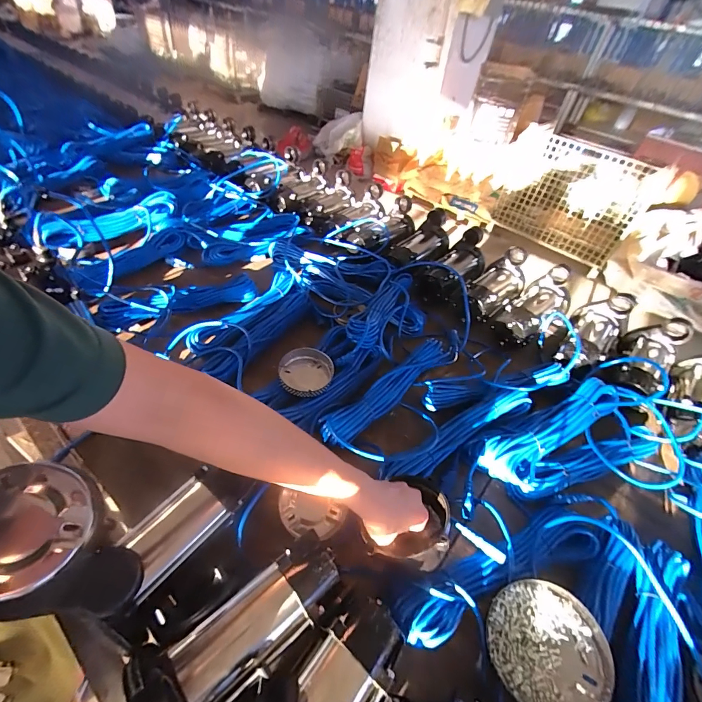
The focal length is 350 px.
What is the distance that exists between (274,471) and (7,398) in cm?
22.1

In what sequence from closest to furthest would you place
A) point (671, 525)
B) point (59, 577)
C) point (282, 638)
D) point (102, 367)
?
point (102, 367), point (59, 577), point (282, 638), point (671, 525)

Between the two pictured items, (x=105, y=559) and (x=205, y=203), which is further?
(x=205, y=203)

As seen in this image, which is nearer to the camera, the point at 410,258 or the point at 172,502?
the point at 172,502

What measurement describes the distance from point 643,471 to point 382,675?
665mm

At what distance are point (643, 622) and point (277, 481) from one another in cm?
55.7

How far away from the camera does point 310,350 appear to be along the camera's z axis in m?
0.738

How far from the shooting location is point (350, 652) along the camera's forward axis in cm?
39.7

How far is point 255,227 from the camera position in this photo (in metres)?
1.134

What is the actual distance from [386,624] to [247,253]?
0.931 metres

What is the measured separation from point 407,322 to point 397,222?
1.518 feet

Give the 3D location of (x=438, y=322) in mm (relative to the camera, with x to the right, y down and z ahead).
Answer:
(240, -79, 976)

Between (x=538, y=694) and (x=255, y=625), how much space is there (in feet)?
1.148

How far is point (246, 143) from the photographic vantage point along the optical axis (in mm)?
1476

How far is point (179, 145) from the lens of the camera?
4.826 feet

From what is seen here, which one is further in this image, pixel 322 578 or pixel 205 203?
pixel 205 203

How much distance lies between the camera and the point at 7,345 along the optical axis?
0.210 metres

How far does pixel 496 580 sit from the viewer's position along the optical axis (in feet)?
1.672

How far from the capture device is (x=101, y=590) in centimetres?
32.9

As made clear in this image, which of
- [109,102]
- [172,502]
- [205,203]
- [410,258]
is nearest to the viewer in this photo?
[172,502]

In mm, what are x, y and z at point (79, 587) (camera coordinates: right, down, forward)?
(-248, 216, 323)

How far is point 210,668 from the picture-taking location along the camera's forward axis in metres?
0.375

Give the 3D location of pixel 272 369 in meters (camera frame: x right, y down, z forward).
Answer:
(-0.173, 0.040, 0.783)
